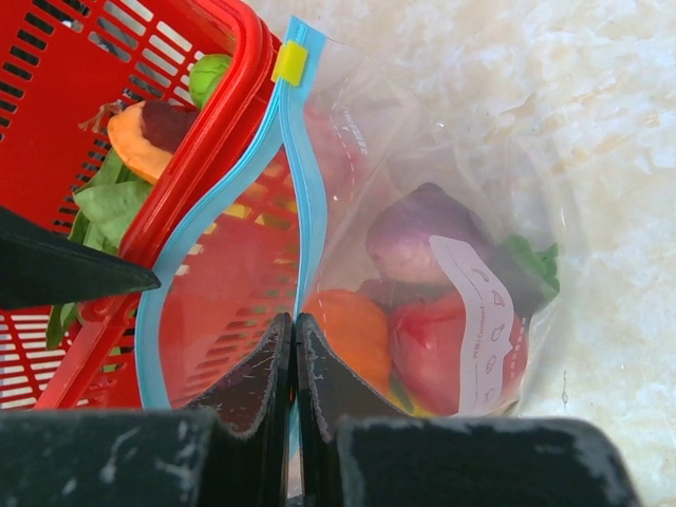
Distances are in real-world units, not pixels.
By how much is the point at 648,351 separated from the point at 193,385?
11.27 inches

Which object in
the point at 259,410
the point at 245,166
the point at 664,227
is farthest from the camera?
the point at 664,227

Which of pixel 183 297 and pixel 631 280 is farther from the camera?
pixel 631 280

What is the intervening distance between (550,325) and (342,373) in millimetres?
286

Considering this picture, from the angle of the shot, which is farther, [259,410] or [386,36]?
[386,36]

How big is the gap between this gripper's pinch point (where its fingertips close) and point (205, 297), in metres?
0.100

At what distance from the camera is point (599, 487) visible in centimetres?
3.1

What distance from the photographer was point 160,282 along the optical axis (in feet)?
0.654

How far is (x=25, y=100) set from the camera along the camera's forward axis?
39.5 cm

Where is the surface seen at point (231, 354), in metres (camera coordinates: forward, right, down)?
(0.251, -0.060, 0.056)

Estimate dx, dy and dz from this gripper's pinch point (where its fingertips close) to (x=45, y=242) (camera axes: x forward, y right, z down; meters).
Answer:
(0.021, -0.099, -0.026)

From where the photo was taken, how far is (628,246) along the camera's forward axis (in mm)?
320

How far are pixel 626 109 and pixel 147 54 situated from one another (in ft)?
1.431

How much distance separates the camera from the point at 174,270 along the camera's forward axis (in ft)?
0.702

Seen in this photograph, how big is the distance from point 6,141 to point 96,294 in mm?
320

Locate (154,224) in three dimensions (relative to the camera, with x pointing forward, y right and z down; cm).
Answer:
(20.3, -8.4, -1.3)

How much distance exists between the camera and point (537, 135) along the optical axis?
0.357m

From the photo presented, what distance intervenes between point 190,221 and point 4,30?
1.013ft

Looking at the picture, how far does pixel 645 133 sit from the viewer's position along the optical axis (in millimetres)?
323

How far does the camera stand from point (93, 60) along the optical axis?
41.1 cm

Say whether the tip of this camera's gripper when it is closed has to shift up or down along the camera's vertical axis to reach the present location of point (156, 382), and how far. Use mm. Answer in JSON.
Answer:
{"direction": "down", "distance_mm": 43}

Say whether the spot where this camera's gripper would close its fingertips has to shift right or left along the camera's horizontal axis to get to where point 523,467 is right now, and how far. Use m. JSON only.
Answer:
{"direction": "right", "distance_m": 0.027}

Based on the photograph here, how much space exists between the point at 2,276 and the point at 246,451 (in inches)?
7.35

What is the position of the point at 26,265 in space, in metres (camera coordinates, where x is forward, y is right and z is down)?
(0.174, -0.125, 0.005)

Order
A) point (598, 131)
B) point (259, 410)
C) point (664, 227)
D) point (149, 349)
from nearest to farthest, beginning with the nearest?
point (259, 410) → point (149, 349) → point (664, 227) → point (598, 131)

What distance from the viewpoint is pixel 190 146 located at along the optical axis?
19.3cm

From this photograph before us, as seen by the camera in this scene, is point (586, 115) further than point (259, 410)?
Yes
